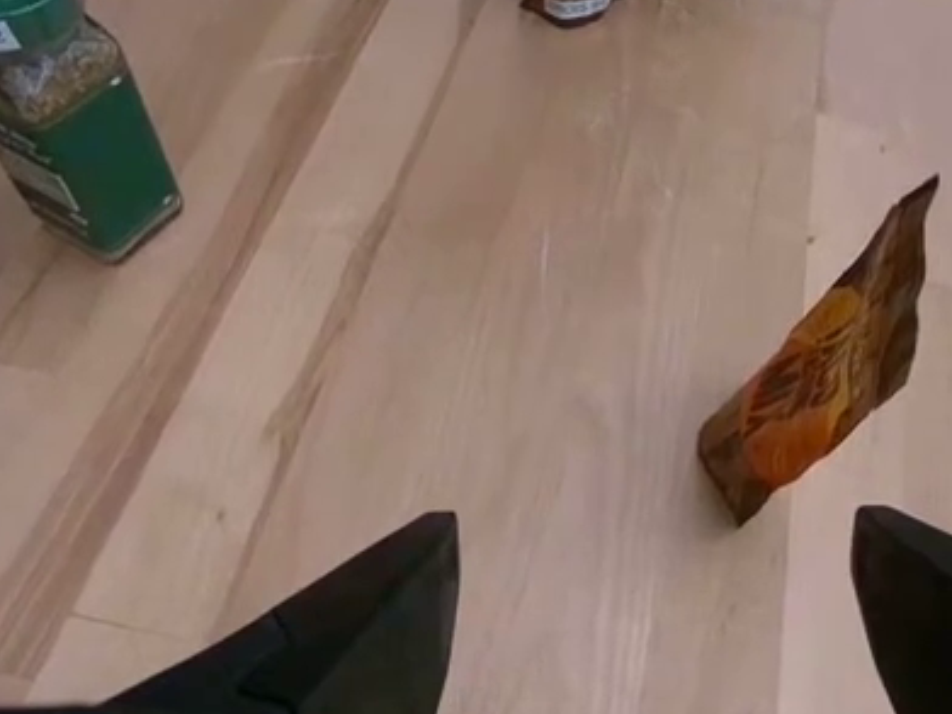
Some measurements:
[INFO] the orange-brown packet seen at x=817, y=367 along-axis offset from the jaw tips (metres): 0.147
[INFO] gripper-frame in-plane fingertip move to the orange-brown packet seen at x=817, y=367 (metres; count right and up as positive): [+0.067, -0.021]
